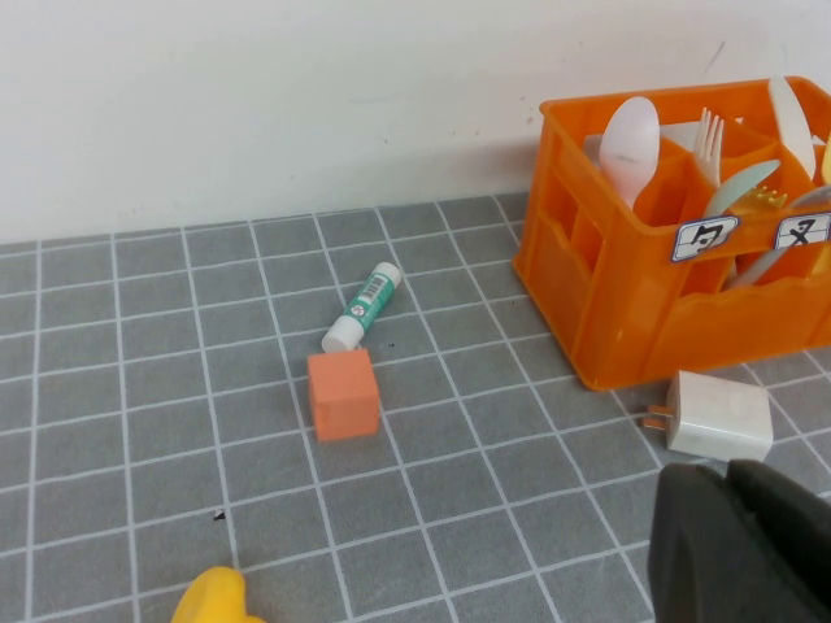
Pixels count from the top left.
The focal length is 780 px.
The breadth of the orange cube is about 39 mm.
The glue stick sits 505 mm from the camera.
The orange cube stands 37 mm high.
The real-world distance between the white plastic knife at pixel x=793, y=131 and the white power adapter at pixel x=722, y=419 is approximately 189 mm.
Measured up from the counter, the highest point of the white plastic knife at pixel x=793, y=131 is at 153 mm.
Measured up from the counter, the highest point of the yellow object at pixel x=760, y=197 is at 134 mm.
